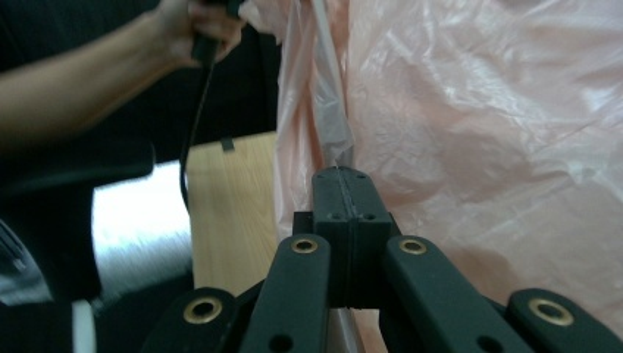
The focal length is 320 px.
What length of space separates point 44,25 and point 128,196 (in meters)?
0.652

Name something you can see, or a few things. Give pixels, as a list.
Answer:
- thin pink plastic bag (476, 111)

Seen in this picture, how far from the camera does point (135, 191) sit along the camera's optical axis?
4.373 ft

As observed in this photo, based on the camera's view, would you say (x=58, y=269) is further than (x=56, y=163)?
Yes

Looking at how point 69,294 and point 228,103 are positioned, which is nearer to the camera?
point 69,294

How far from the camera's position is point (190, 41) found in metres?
0.339

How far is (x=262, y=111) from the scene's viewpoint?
1.336 metres

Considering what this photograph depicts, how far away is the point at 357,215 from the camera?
0.271 feet

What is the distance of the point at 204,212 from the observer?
0.444 m

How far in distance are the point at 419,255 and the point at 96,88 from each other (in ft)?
1.343

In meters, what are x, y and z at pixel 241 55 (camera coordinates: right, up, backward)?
(-0.258, 0.452, -1.194)

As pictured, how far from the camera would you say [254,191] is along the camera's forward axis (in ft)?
1.566

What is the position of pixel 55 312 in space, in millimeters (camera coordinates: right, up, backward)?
(-298, -159, -370)

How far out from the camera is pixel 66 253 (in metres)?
0.435

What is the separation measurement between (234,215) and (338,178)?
34.5cm

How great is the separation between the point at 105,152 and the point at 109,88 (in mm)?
91

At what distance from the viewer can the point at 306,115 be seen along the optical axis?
0.492ft

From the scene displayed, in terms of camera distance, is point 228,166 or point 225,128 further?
point 225,128
